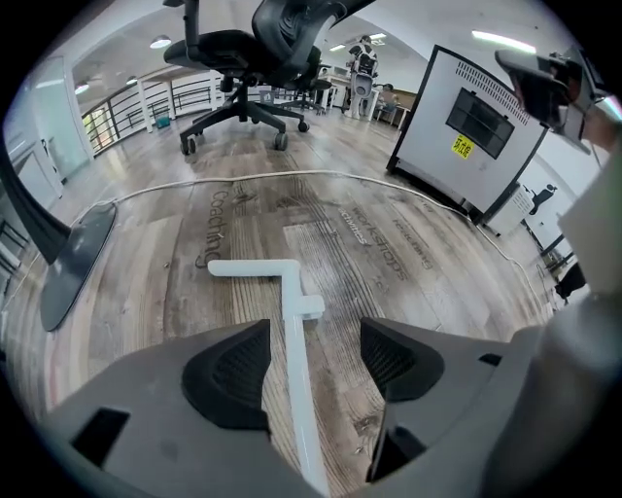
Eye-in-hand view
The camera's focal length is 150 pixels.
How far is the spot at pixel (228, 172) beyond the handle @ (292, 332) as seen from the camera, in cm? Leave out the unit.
21.3
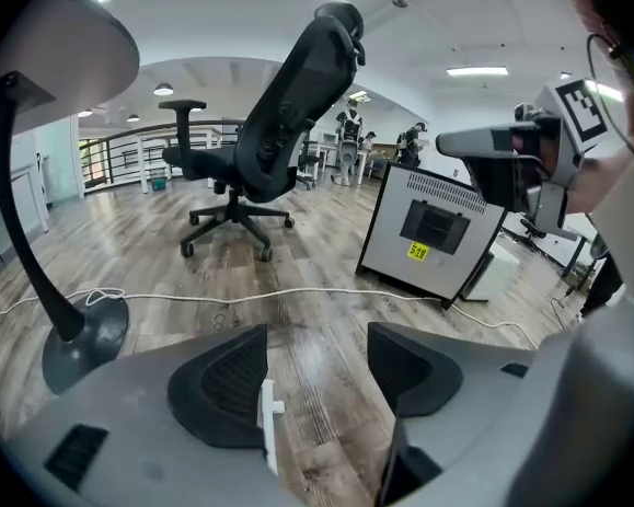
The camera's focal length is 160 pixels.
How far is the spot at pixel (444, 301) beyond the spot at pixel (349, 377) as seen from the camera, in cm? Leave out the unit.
19.7
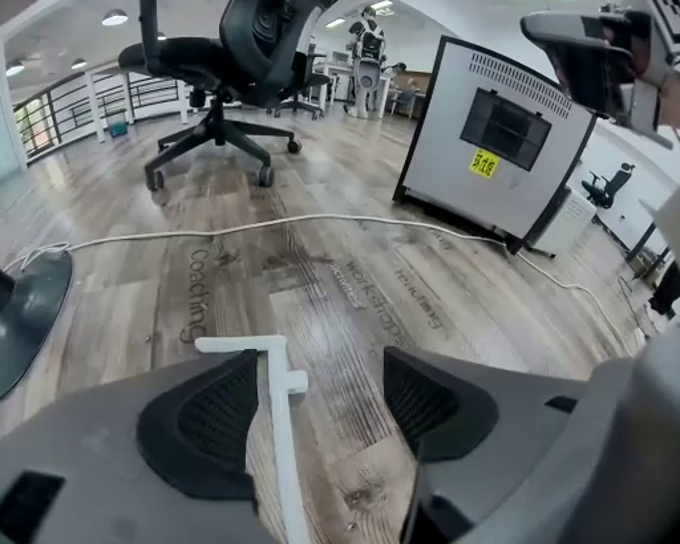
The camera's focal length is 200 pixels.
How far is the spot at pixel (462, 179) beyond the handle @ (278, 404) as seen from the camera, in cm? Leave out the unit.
25.6
